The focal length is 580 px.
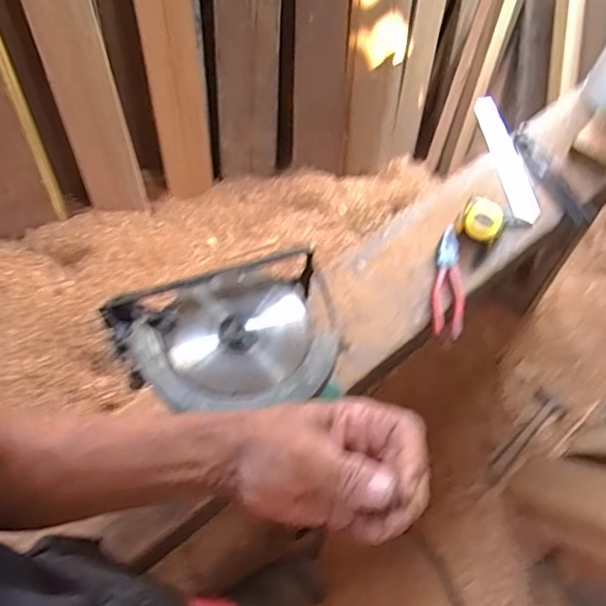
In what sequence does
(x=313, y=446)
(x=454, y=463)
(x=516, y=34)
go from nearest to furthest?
(x=313, y=446) → (x=454, y=463) → (x=516, y=34)

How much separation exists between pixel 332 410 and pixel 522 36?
154.9cm

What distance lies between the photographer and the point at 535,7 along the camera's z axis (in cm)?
154.7

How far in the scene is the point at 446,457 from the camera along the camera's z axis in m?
1.421

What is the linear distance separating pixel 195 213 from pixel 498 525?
0.965 meters

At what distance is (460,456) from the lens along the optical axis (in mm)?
1416

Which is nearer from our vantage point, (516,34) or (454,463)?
(454,463)

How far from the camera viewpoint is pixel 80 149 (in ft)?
3.750

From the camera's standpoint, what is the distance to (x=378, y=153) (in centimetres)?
145.8

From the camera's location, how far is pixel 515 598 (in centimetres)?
122.8

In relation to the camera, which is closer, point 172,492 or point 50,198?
point 172,492

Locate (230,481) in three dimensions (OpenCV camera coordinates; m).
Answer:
(-0.048, 0.117, 0.380)

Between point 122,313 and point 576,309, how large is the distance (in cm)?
134.6

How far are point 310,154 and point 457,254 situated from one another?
65.1 cm

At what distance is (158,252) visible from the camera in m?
1.138

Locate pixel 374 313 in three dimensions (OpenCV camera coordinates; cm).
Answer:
(10.7, 1.6, 87.1)

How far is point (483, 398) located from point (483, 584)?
1.410 ft

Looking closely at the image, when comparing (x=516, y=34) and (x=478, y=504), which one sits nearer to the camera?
(x=478, y=504)

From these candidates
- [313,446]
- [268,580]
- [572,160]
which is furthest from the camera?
[268,580]

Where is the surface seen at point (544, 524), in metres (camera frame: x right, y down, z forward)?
(0.518, 0.475, 1.245)

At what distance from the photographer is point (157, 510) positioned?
709 millimetres

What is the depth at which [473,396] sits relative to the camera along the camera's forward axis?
1473mm

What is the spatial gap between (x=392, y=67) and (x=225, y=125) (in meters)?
0.390
